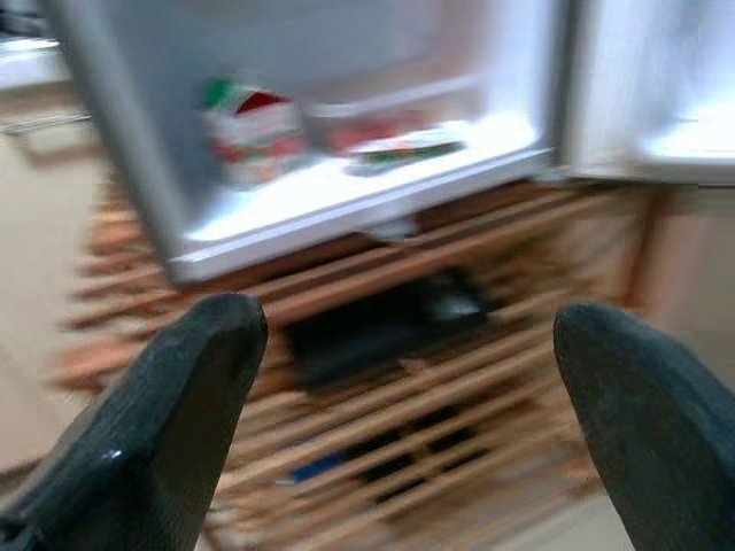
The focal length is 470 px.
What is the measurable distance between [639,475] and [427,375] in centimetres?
48.9

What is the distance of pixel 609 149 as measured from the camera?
47.4 cm

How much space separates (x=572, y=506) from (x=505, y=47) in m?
0.804

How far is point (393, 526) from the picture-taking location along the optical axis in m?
0.844

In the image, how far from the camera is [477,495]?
862 millimetres

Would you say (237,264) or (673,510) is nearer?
(673,510)

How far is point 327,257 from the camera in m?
0.447

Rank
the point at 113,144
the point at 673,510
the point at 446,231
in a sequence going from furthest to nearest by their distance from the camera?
the point at 446,231 → the point at 113,144 → the point at 673,510

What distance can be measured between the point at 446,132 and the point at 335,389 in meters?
0.314

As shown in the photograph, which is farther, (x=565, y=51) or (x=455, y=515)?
(x=455, y=515)

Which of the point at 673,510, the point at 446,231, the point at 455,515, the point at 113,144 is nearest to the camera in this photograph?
the point at 673,510

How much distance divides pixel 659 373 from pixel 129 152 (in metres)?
0.398

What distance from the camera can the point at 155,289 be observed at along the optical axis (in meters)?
0.431

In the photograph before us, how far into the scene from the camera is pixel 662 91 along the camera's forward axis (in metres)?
0.409

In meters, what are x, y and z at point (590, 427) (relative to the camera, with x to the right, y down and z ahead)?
(0.042, 0.029, 0.088)

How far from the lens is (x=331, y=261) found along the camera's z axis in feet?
1.471

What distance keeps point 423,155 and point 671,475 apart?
451mm

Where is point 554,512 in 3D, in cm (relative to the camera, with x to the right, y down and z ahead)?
(34.0, 44.0, 86.2)

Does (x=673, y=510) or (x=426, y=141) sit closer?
(x=673, y=510)

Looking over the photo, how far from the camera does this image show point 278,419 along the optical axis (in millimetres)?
519

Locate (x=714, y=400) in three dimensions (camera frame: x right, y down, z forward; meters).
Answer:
(0.046, 0.017, 0.063)

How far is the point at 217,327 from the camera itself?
0.078 metres

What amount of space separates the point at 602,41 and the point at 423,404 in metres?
0.411
